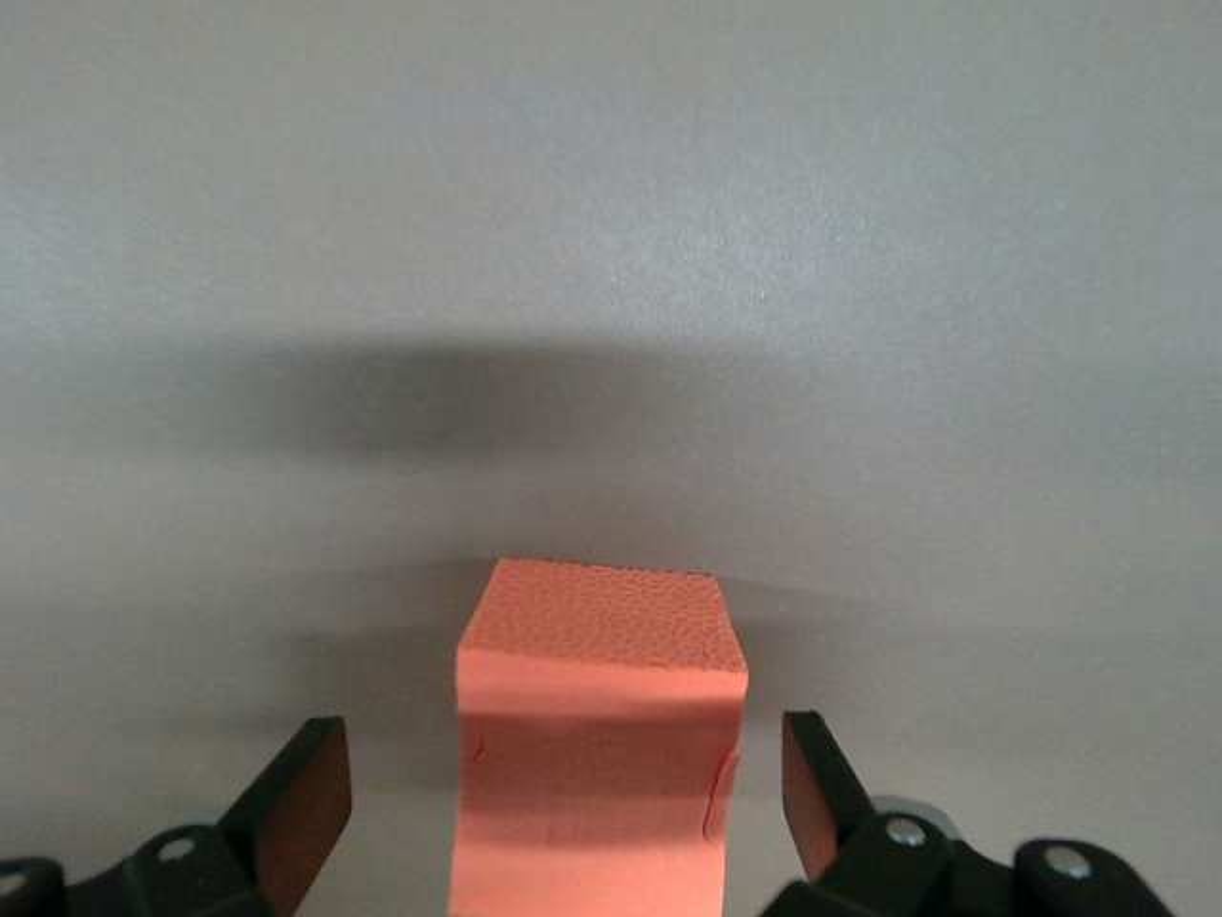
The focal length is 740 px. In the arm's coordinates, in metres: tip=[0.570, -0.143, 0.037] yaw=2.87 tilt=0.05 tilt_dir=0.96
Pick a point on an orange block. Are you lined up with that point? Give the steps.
Orange block: at (596, 747)
Where the gripper would land: (567, 730)
Gap right in the image ≈ 0.007 m
Gap up in the image ≈ 0.000 m
Image right, in the arm's axes = (cos(yaw), sin(yaw)) = (cos(2.87), sin(2.87)) = (-0.963, 0.268)
Image up, in the arm's axes = (-sin(yaw), cos(yaw)) = (-0.268, -0.963)
Move = gap right × image right + gap up × image up = 0.007 × (-0.963, 0.268) + 0.000 × (-0.268, -0.963) = (-0.007, 0.002) m
Goal = tip + move = (0.570, -0.143) + (-0.007, 0.002) = (0.563, -0.141) m
Distance to move = √((-0.007)² + 0.002²) = 0.007 m
Lined up (within 0.02 m)? 0.007 < 0.02, so yes
